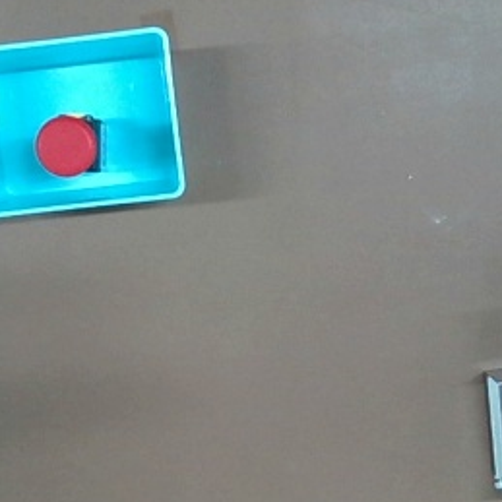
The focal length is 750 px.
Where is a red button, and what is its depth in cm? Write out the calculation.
Pixel: (66, 146)
Opposite edges: (35, 145), (97, 145)
Size in pixels = 97 − 35 = 62 px
Real size ≈ 3.9 cm
Depth = focal length × real size ÷ size in pixels = 750 × 3.9 ÷ 62 = 47.2 cm
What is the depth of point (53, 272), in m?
0.56
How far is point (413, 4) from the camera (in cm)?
53.5
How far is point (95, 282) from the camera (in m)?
0.56
